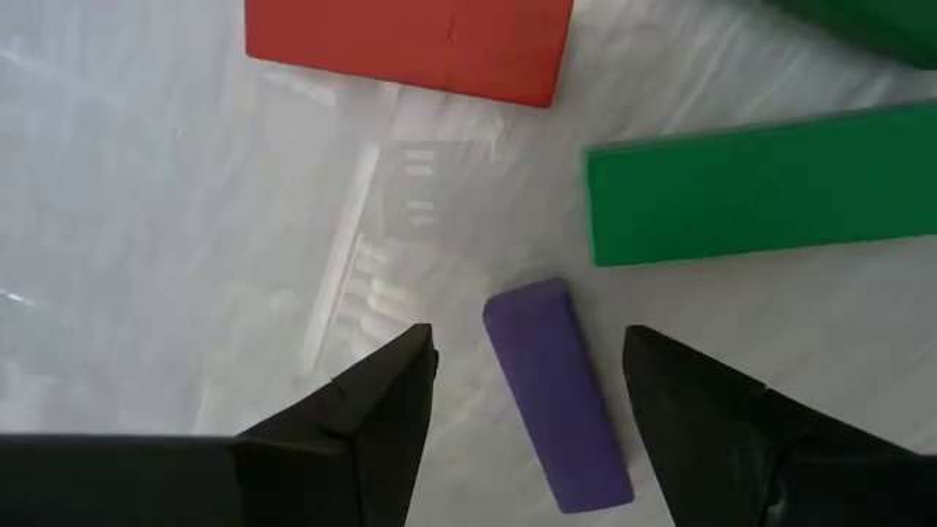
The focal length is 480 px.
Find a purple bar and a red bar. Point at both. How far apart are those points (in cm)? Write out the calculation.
Purple bar: pixel (557, 395), depth ≈ 14.1 cm
Red bar: pixel (410, 43), depth ≈ 11.0 cm
Offset across the image ≈ 9.9 cm
Depth offset = 14.1 - 11.0 = 3.1 cm
Total distance = √(offset across the image² + depth offset²) = √(9.9² + 3.1²) = 10.4 cm
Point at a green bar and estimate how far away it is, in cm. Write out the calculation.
Location: (762, 185)
Edge pixels: (758, 127), (770, 249)
Span in pixels = √((770 - 758)² + (249 - 127)²) = 123 px
True span ≈ 3.0 cm
Depth = focal length × true span / span in pixels = 480 × 3.0 / 123 = 11.7 cm
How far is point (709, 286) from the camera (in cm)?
13.8
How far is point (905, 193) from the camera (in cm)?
10.8
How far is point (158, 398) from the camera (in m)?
0.178
